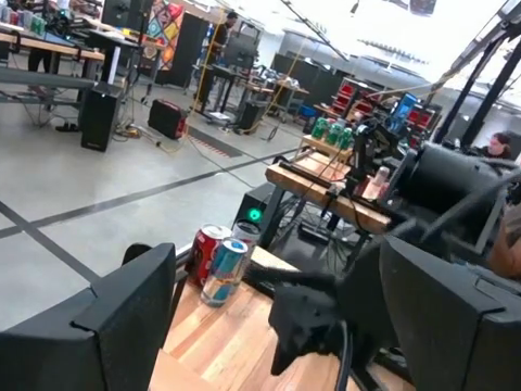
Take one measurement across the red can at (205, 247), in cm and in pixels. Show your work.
Physical span ≈ 12.6 cm
Edges: (190, 276), (218, 226)
Span in pixels = sqrt((218 - 190)^2 + (276 - 226)^2) = 57 px
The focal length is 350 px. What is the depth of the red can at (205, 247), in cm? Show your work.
Depth = focal length * physical span / span in pixels = 350 * 12.6 / 57 = 77.4 cm
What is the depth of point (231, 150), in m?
5.294
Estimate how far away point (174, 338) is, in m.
0.599
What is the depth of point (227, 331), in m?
0.658
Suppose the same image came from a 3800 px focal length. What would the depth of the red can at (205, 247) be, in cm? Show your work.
Depth = focal length * physical span / span in pixels = 3800 * 12.6 / 57 = 840.0 cm
